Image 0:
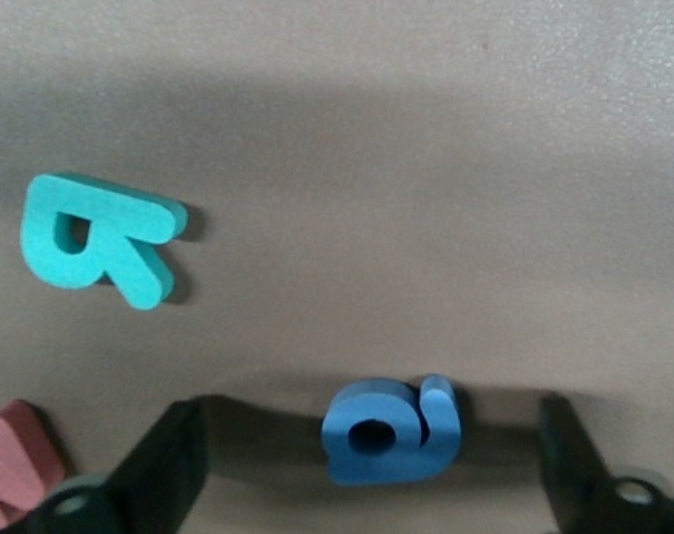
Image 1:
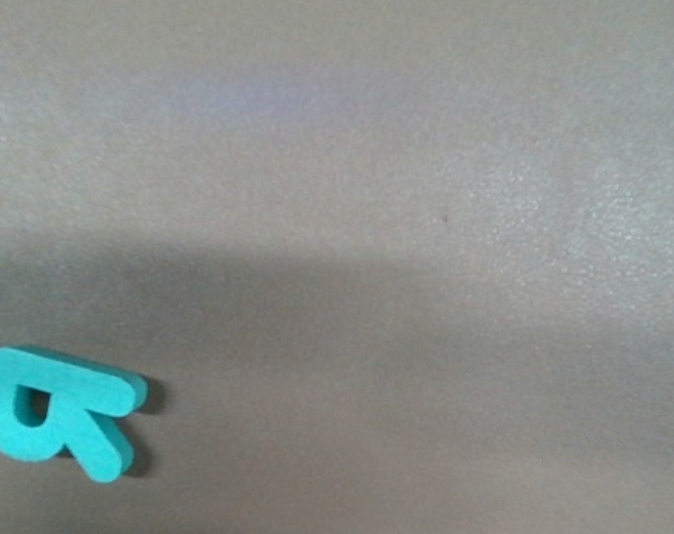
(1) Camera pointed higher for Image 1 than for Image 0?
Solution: yes
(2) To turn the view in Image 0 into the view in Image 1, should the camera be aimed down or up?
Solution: up
